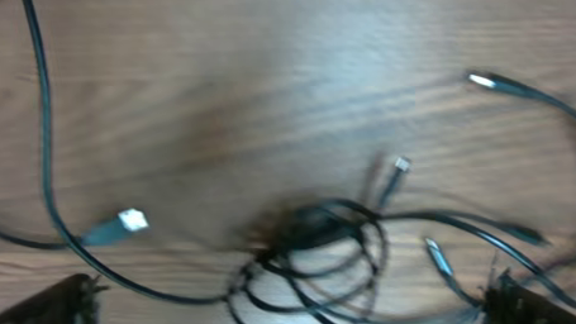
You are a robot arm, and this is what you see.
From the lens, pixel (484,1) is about 286mm away.
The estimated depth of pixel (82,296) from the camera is 92mm.
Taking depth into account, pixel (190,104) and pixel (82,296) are 218mm apart.
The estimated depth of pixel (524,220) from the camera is 309mm.
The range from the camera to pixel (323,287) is 316mm.
